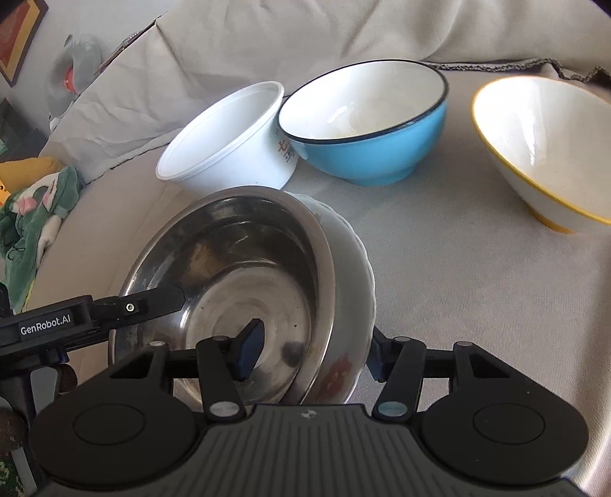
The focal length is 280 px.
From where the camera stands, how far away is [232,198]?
0.150 metres

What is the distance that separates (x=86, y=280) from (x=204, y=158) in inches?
13.31

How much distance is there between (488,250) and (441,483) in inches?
6.35

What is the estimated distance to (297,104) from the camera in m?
0.227

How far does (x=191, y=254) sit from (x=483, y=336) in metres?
0.182

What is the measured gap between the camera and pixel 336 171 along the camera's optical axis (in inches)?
7.76

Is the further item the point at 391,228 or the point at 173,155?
the point at 173,155

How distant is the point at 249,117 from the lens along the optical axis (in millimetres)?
277

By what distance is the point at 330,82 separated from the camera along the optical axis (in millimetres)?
234

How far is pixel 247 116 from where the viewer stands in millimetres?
277

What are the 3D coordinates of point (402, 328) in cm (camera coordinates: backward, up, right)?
(-15.6, -4.2, 5.5)

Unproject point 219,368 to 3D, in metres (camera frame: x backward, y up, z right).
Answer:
(-0.073, -0.031, -0.025)

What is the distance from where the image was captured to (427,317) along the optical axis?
154 millimetres

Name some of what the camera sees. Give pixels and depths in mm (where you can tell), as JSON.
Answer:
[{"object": "blue bowl", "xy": [367, 122], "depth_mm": 235}, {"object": "yellow-rimmed white bowl", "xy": [542, 149], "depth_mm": 152}, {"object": "sofa cushion", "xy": [458, 268], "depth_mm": 161}, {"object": "green patterned cloth", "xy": [34, 214]}, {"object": "white plastic tub", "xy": [229, 142]}]

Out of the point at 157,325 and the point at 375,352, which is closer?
the point at 375,352

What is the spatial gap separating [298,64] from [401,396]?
499 millimetres

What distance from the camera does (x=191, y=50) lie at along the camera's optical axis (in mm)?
414

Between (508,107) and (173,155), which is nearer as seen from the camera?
(508,107)
